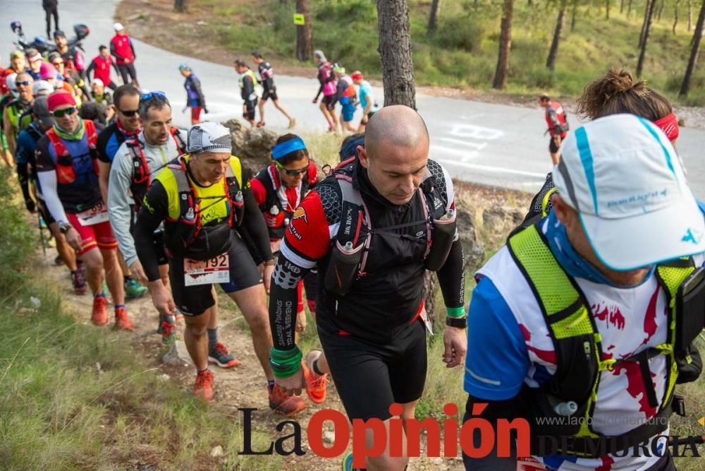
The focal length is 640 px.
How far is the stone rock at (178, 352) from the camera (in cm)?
556.2
